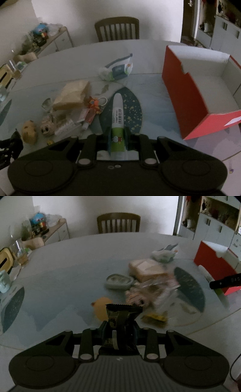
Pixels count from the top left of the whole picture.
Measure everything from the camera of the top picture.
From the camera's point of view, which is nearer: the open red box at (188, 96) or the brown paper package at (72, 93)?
the open red box
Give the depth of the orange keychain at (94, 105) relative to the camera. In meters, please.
0.275 m
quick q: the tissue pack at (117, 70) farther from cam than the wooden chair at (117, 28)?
no
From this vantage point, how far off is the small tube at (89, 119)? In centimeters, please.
24.8 cm
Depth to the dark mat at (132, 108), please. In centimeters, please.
27.2 cm
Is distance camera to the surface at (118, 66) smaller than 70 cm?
yes
